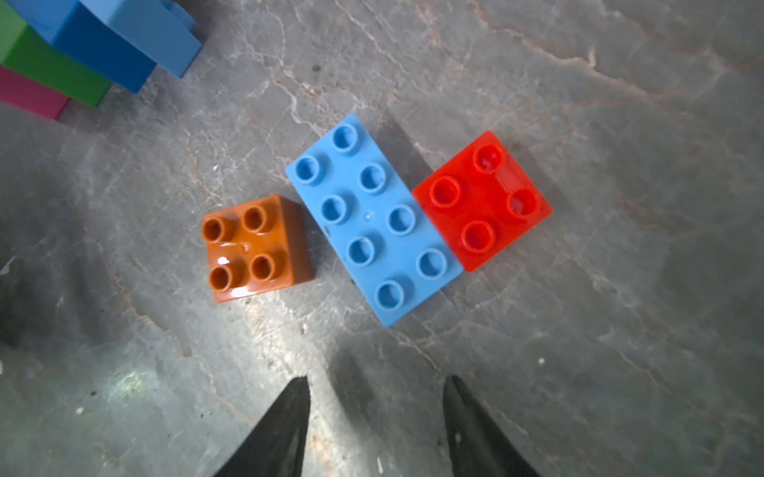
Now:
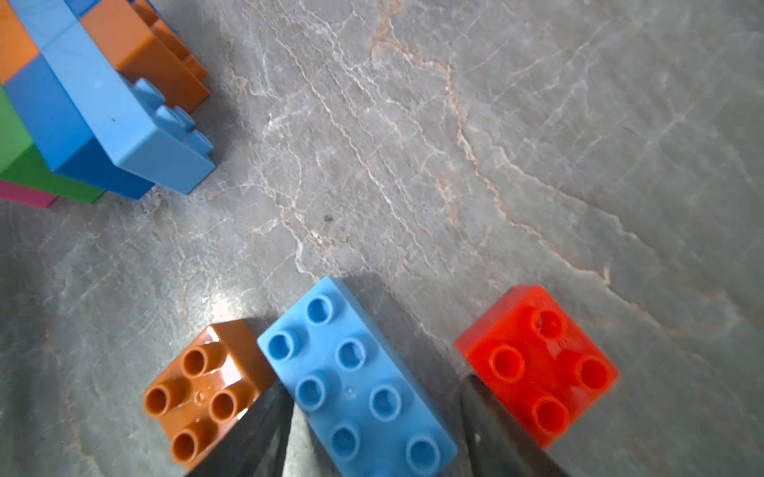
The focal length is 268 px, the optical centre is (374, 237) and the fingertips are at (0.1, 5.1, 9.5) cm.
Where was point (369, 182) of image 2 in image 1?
[350, 24]
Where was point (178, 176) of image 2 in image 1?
[170, 51]
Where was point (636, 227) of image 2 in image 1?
[619, 6]
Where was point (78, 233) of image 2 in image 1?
[89, 136]
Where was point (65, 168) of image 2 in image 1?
[62, 40]
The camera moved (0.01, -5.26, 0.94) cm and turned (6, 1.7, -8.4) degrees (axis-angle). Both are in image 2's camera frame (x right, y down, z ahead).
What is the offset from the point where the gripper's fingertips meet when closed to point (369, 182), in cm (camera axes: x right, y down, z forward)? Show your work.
In image 1: (350, 24)
Lens distortion: small, but non-square pixels can throw off triangulation
Estimated depth ≈ 11.5 cm
Right of the camera ≈ -0.2 cm
Down from the camera ≈ -2.2 cm
From the fingertips = (right, down, depth) - fingertips = (-0.2, -2.2, 11.5) - (0.1, 5.1, 9.5) = (-0.3, -7.3, 2.0) cm
Between the fingers? no
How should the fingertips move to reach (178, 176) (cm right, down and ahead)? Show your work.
In image 1: (170, 51)
Lens distortion: small
Corrected for the turn = (170, 51) rotated by (-6, -1.7, 8.4) degrees = (198, 60)
Disparity in y = 60 - 176 = -116 px
Pixels from centre = 60 - 237 = -177 px
Depth = (focal length * move down - pixels from centre * move ahead) / disparity = (268 * (-5.26) - (-177) * 0.94) / (-116) = (-1409.68 - (-166.38)) / (-116) = -1243.3 / (-116) = 10.7 cm
Right of the camera = (x - centre x) * depth / focal length = (178 - 374) * 10.7 / 268 = -7.8 cm
Down from the camera = (y - centre y) * depth / focal length = (176 - 237) * 10.7 / 268 = -2.4 cm
From the fingertips = (right, down, depth) - fingertips = (-7.8, -2.4, 10.7) - (0.1, 5.1, 9.5) = (-7.9, -7.5, 1.2) cm
Between the fingers? no
